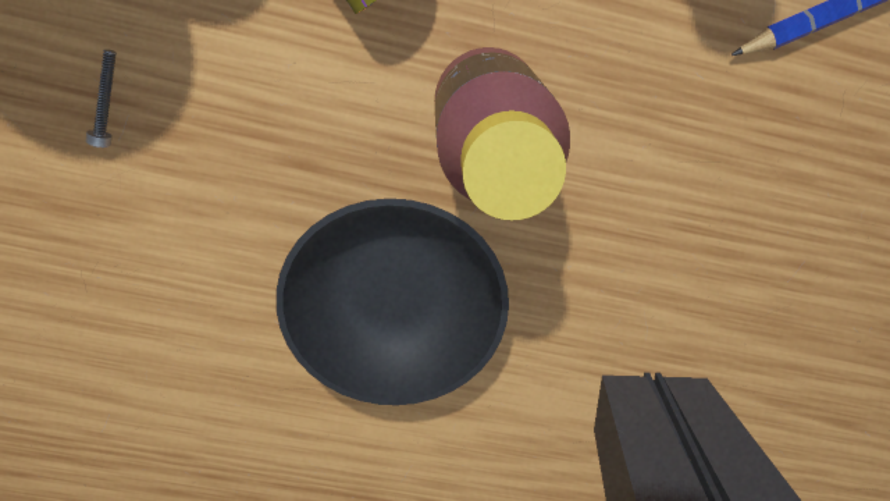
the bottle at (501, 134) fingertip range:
108 millimeters
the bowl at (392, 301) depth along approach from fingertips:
197 millimeters
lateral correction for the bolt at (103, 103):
left
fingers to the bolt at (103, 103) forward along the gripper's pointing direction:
195 millimeters
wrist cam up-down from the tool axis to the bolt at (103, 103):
1 millimeter up
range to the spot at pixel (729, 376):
357 millimeters
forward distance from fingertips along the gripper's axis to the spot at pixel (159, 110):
202 millimeters
